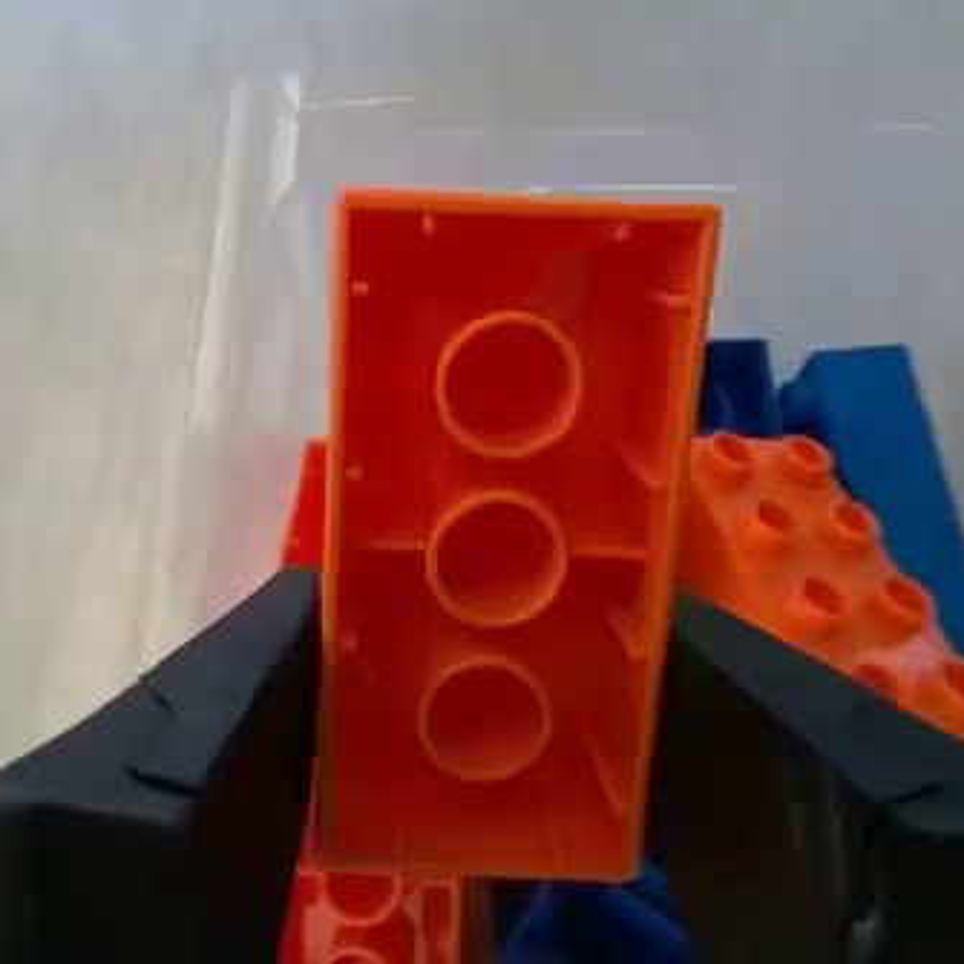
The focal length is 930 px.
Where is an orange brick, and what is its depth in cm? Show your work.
Position in the image: (510, 611)
Endpoints: (489, 878), (529, 197)
Size in pixels = sqrt((529 - 489)^2 + (878 - 197)^2) = 682 px
Physical size: about 6.3 cm
Distance = focal length * physical size / size in pixels = 930 * 6.3 / 682 = 8.6 cm
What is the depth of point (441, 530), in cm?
8.4
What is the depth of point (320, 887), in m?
0.145
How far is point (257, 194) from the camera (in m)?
0.277
